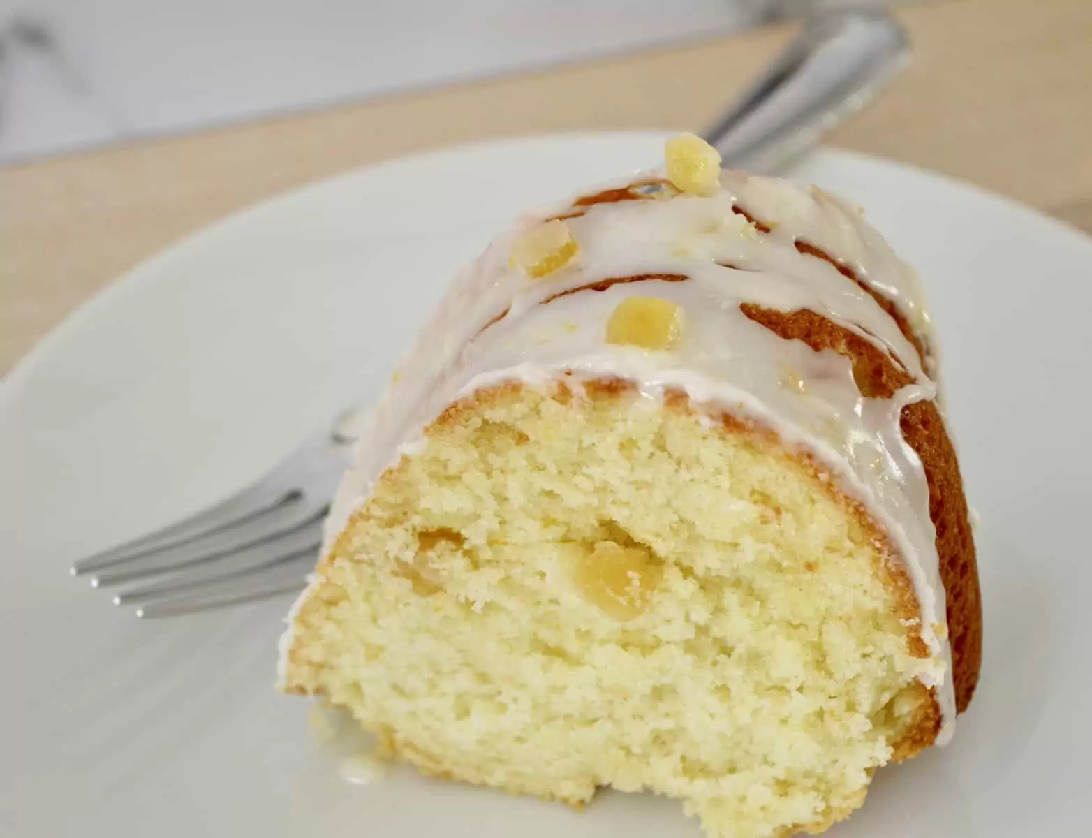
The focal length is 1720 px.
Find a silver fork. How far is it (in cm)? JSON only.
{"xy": [308, 476], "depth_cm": 25.6}
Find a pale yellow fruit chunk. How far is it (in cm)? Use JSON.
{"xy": [618, 579], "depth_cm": 20.9}
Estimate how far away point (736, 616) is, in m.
0.21
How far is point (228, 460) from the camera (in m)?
0.26
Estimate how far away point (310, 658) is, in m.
0.23
